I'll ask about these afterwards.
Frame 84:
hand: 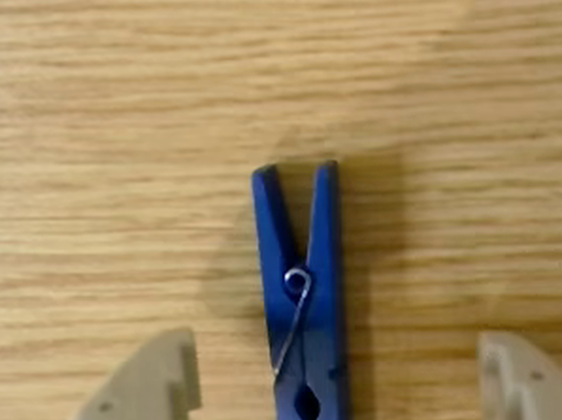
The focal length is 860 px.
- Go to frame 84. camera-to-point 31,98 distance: 150 millimetres.
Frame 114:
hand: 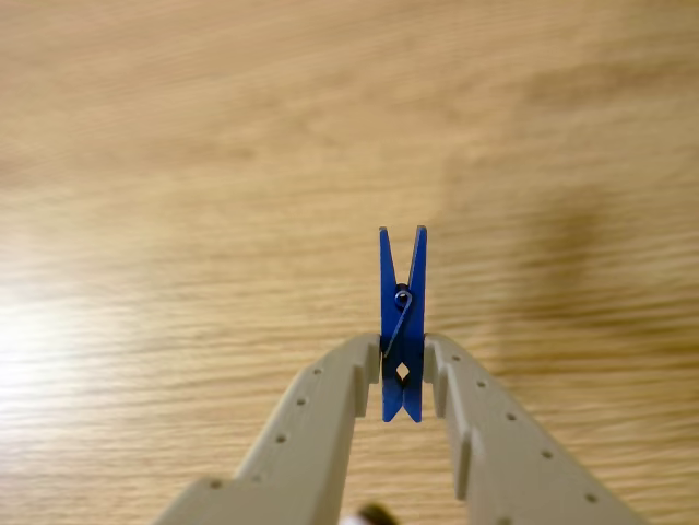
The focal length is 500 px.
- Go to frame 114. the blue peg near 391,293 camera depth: 134 millimetres.
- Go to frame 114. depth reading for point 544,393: 151 millimetres.
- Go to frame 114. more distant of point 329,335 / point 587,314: Point 329,335.
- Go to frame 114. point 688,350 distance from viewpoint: 133 millimetres.
